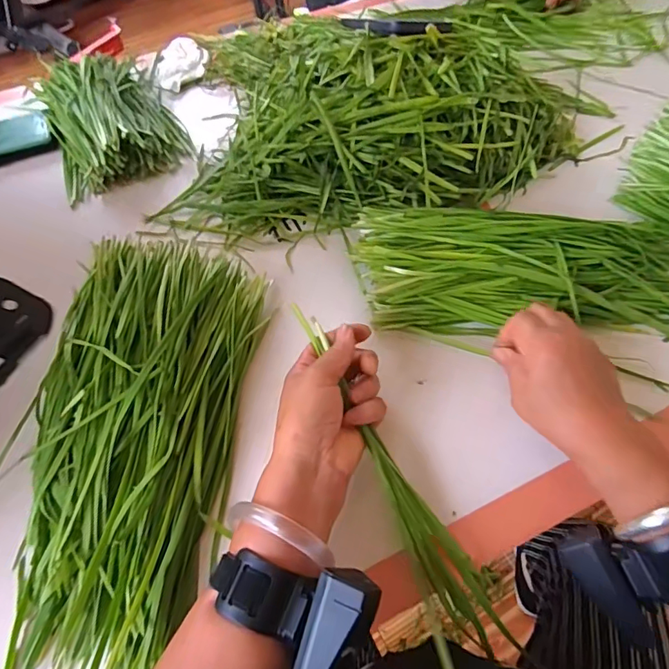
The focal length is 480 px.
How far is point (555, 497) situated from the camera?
0.36 m

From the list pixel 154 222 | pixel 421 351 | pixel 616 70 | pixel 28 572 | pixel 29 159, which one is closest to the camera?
pixel 28 572

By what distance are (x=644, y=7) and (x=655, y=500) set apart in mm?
828

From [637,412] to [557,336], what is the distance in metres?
0.13

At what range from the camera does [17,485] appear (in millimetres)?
386

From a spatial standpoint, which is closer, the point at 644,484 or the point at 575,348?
the point at 644,484

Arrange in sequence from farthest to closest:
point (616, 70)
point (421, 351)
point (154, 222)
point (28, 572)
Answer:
point (616, 70) → point (154, 222) → point (421, 351) → point (28, 572)

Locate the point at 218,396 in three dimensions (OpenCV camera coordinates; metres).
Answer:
(-0.094, 0.050, 0.391)

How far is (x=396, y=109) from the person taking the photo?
49.2cm

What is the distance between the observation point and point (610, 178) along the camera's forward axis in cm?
55.7

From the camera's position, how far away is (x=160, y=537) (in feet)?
1.10

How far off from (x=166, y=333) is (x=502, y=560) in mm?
906

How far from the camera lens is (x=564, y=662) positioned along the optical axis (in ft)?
1.63

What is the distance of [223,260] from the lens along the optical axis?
46.2cm

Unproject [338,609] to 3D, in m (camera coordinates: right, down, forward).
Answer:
(0.002, 0.154, 0.271)

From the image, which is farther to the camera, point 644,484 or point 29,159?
point 29,159

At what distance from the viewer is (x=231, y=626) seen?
0.28m

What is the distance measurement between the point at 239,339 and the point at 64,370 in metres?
0.14

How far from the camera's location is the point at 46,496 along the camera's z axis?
34.5 cm

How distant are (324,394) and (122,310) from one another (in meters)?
0.19

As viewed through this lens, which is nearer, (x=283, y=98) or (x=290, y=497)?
(x=290, y=497)

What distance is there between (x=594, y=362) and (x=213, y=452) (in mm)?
292

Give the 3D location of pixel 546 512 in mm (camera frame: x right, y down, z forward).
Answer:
(157, 132, 359)
